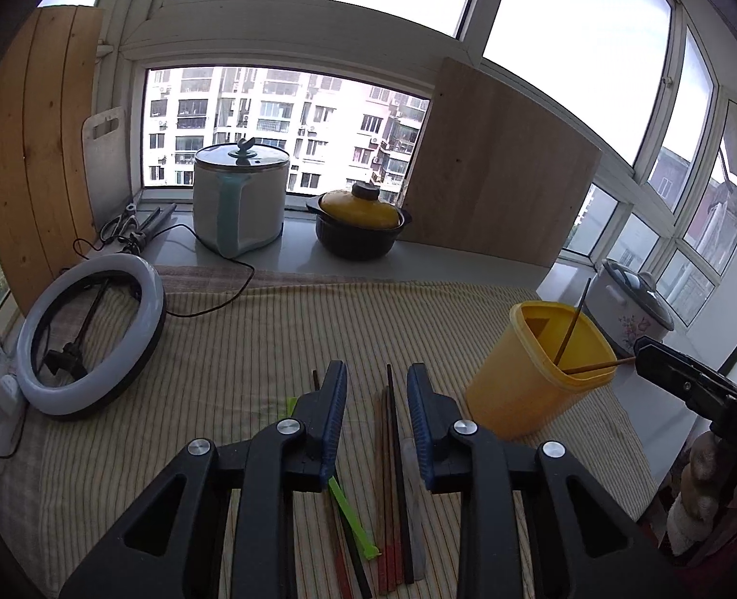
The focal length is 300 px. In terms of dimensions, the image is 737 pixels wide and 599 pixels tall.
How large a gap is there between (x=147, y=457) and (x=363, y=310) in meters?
0.34

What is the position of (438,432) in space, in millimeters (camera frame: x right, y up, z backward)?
(20, -37, -76)

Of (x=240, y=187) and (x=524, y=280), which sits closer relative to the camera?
(x=240, y=187)

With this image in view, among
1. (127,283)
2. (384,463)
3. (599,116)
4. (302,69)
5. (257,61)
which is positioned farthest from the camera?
(599,116)

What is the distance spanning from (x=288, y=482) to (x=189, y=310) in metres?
0.34

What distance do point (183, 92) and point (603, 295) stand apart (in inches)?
40.70

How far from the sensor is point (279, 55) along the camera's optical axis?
385mm

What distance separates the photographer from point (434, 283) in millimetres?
521

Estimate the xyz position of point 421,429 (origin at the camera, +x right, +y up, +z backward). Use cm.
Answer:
(1.5, -3.8, -8.1)

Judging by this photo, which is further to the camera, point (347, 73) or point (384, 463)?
point (347, 73)

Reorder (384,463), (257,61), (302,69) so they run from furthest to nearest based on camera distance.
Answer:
(302,69), (257,61), (384,463)

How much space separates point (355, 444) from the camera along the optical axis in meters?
0.27

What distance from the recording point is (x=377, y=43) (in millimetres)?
393

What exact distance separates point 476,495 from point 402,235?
614 millimetres

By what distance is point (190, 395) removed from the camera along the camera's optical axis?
0.26 metres

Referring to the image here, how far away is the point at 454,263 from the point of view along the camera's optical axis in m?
0.63

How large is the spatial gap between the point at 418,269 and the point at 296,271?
0.768 ft

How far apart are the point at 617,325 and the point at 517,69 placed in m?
0.67

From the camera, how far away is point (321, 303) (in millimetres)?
415

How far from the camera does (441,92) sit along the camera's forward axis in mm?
454

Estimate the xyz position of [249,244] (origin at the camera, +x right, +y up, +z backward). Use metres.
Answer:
(-0.192, 0.089, -0.448)

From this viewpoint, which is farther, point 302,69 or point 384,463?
point 302,69

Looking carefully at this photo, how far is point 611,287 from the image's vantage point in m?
0.51
